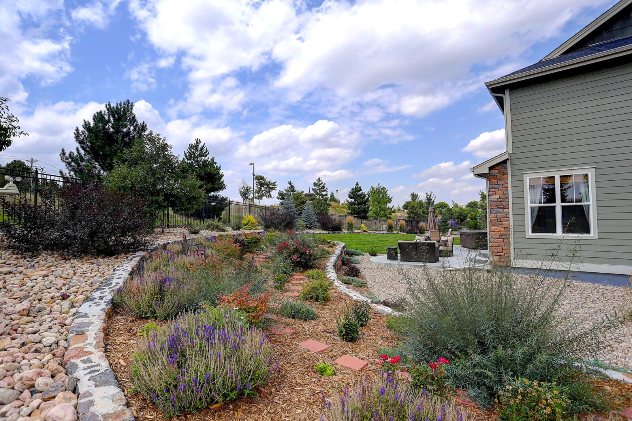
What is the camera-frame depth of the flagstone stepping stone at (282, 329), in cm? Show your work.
Edge pixels: (269, 327), (295, 331)
Actual span across the line of sight ~ 29.7 cm
Apparent span = sqrt((295 - 269)**2 + (331 - 327)**2) = 26 px
Focal length ~ 280 px
Distance from the camera = focal length * actual span / apparent span = 280 * 29.7 / 26 = 319.8 cm
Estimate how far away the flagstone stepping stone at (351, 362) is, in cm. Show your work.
Edge pixels: (337, 358), (364, 367)
Actual span across the line of sight ~ 25.9 cm
Apparent span = sqrt((364 - 337)**2 + (367 - 358)**2) = 28 px
Distance from the camera = focal length * actual span / apparent span = 280 * 25.9 / 28 = 259.0 cm
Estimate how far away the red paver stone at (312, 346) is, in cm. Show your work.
Edge pixels: (299, 344), (329, 346)
Actual span across the line of sight ~ 31.1 cm
Apparent span = sqrt((329 - 299)**2 + (346 - 344)**2) = 30 px
Distance from the camera = focal length * actual span / apparent span = 280 * 31.1 / 30 = 290.3 cm
